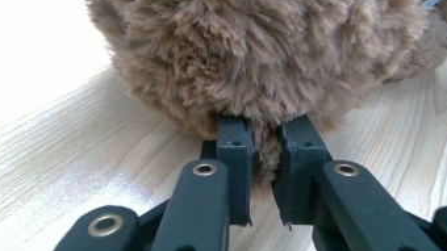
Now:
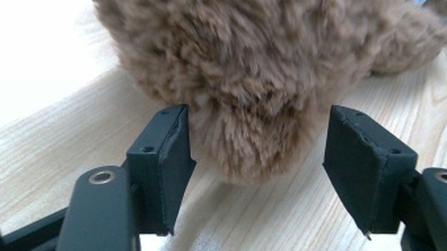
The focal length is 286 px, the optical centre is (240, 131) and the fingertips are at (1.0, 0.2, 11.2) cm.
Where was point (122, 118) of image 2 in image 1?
[110, 124]
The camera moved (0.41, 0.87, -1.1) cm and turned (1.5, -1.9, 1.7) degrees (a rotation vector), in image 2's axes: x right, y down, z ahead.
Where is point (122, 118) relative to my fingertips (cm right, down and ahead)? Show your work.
In image 1: (110, 124)
Lens distortion: small
Corrected for the turn = (110, 124) rotated by (-1.5, 1.9, -1.7) degrees = (121, 135)
Parallax in y = 135 − 118 = 17 px
Pixels from centre = 135 − 131 = 4 px
Depth = (focal length × move down − pixels from centre × move ahead) / parallax = (286 × 0.87 − 4 × (-1.1)) / 17 = (248.82 − (-4.4)) / 17 = 253.22 / 17 = 14.9 cm
Right of the camera = (x − centre x) × depth / focal length = (122 − 240) × 14.9 / 286 = -6.1 cm
Down from the camera = (y − centre y) × depth / focal length = (118 − 131) × 14.9 / 286 = -0.7 cm
From the fingertips = (right, down, depth) − fingertips = (-6.1, -0.7, 14.9) − (1.0, 0.2, 11.2) = (-7.1, -0.9, 3.7) cm
Between the fingers? no
